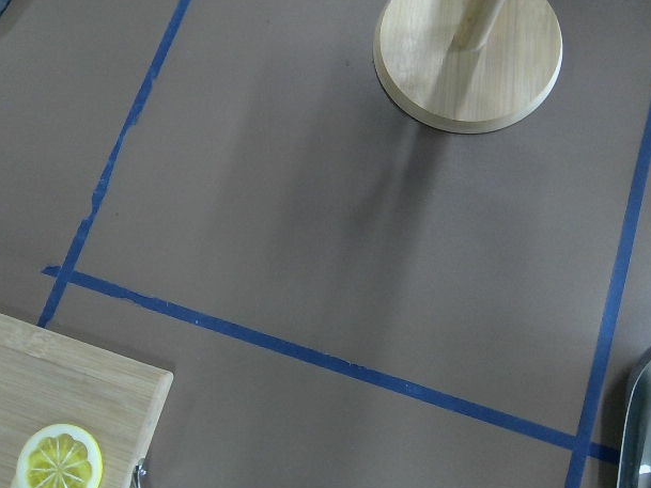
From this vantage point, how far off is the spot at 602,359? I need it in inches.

13.9 in

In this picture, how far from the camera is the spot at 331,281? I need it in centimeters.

37.4 cm

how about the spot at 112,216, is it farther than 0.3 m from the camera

yes

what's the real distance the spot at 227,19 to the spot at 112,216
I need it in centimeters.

19.3 cm

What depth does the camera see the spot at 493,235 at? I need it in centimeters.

37.6 cm

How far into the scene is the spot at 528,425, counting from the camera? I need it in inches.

13.7 in

